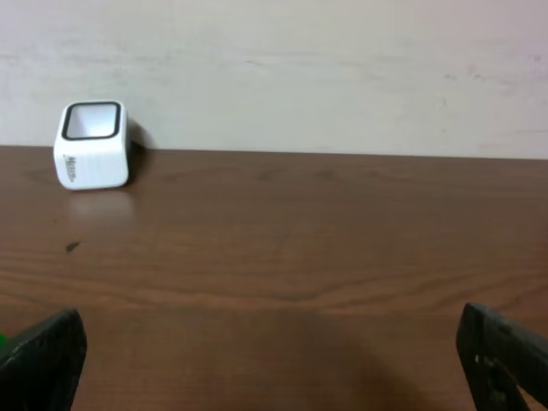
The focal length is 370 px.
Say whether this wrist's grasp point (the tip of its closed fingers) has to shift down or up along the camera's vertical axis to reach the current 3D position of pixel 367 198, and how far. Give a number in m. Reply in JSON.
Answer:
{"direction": "up", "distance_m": 0.044}

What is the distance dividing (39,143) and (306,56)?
0.46 metres

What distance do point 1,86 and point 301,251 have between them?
21.03 inches

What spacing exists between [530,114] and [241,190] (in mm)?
469

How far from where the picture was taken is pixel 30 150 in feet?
1.93

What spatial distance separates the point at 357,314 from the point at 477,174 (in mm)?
369

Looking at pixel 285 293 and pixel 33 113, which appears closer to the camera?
pixel 285 293

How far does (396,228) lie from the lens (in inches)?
16.92

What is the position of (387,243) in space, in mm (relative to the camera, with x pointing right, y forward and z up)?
(122, 403, -41)

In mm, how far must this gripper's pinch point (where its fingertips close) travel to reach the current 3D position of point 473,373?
51

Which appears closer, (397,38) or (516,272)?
(516,272)

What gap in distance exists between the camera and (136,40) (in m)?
0.53

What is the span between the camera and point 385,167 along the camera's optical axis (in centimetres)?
57.2

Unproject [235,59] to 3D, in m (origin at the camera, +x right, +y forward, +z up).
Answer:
(-0.057, 0.541, 0.214)

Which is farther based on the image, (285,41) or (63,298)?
(285,41)

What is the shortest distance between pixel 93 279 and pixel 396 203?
0.36 meters

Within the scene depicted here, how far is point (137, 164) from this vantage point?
554mm

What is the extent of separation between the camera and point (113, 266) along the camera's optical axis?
358mm

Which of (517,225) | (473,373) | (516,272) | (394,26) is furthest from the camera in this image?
(394,26)

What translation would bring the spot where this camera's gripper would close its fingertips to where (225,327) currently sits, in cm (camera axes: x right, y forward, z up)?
(-3.7, 20.5, -6.4)

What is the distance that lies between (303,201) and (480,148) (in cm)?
34.4

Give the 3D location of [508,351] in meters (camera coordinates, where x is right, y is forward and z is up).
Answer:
(0.048, 0.076, -0.030)

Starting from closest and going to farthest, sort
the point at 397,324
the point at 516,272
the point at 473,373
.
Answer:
the point at 473,373, the point at 397,324, the point at 516,272

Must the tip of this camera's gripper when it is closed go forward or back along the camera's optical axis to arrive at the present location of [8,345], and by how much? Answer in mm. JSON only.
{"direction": "back", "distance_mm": 22}

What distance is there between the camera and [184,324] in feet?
0.99

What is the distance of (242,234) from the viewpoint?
41.0 cm

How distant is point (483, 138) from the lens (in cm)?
60.5
